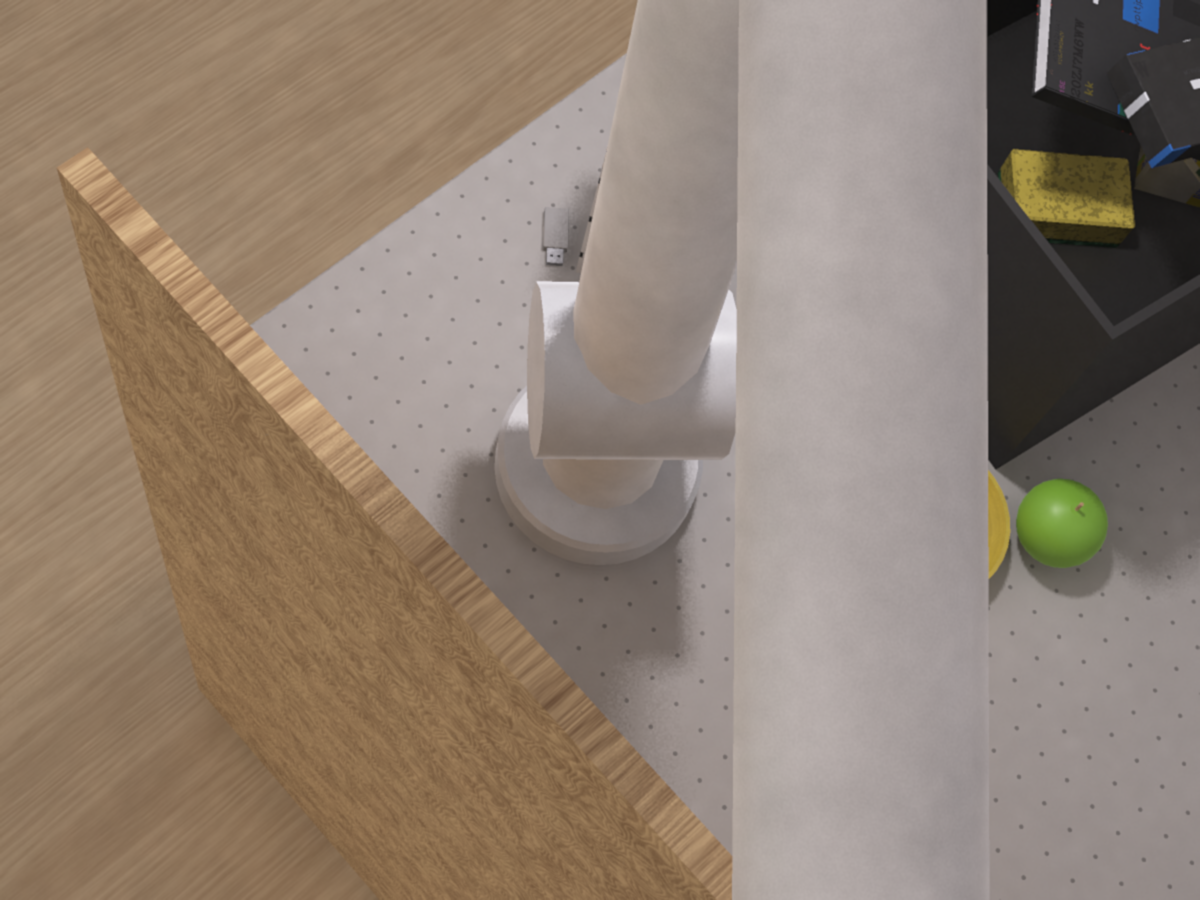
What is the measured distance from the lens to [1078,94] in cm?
125.5

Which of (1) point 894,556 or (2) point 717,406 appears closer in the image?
(1) point 894,556

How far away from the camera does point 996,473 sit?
1339 mm

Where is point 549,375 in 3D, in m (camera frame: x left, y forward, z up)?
(0.029, 1.086, 0.043)

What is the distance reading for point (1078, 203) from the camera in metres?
1.39

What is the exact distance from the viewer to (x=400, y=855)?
5.283 ft

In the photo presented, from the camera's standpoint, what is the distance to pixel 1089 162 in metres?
1.40

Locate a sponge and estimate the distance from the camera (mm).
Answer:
(1072, 196), 1389 mm

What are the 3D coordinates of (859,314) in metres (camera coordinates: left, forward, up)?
(-0.080, 0.576, 0.042)

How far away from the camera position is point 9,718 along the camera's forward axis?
1.95 meters

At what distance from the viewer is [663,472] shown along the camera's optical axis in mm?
1268

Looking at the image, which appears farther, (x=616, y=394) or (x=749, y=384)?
(x=616, y=394)

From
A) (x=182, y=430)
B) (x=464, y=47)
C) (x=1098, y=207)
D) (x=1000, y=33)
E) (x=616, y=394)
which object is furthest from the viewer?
(x=464, y=47)

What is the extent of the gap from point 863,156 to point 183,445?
71.7 cm

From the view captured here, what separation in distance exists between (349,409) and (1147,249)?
2.016 feet

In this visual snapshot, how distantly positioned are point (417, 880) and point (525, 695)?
0.76 metres

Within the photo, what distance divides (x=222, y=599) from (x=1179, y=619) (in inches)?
28.44

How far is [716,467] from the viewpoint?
1312 millimetres
